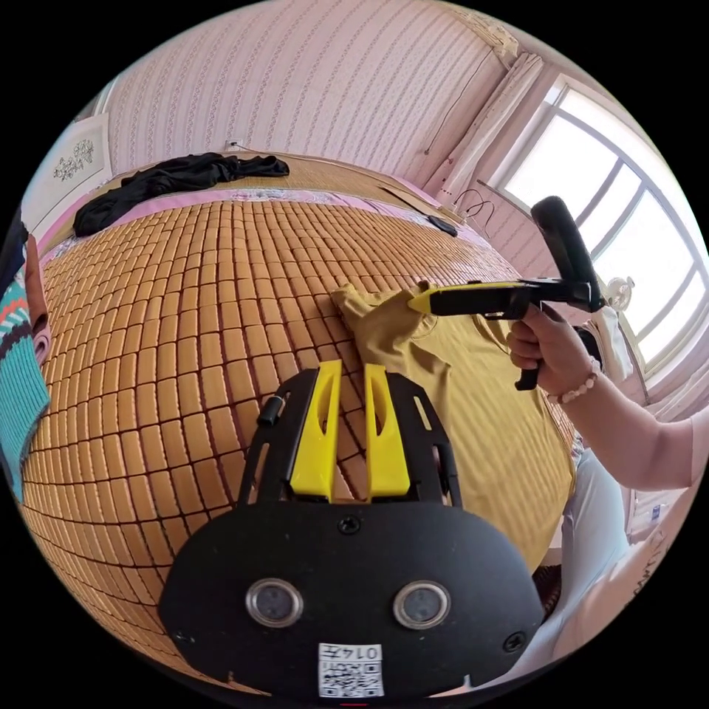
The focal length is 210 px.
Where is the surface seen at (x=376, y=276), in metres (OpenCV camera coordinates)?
(0.033, -0.149, 0.346)

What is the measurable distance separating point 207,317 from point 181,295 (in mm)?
60

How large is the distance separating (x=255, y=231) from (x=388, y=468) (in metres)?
0.416

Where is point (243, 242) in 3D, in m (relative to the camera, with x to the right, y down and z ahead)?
(-0.186, -0.195, 0.277)

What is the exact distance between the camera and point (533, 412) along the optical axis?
1.034ft

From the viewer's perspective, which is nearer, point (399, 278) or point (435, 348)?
point (435, 348)

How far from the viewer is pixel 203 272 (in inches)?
8.53

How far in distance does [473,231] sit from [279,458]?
1.545m

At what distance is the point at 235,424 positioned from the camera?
0.508ft

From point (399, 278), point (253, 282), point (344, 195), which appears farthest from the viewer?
point (344, 195)

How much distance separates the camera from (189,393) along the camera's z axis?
0.149 metres

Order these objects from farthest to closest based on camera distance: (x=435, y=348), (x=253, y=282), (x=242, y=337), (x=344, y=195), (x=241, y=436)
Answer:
(x=344, y=195)
(x=435, y=348)
(x=253, y=282)
(x=242, y=337)
(x=241, y=436)

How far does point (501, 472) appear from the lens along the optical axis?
0.722ft

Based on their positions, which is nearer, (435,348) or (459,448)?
(459,448)

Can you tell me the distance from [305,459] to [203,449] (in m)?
0.131

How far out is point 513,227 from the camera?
3.967 ft

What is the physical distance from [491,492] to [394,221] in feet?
2.346

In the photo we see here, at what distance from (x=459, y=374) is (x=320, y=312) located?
216 mm

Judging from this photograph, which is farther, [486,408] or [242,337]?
[486,408]

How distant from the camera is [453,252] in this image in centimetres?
61.4

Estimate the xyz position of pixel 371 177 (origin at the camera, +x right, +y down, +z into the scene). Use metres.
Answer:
(0.088, -1.108, 0.956)

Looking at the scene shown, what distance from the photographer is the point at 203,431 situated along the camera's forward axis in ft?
0.460

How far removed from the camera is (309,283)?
10.94 inches
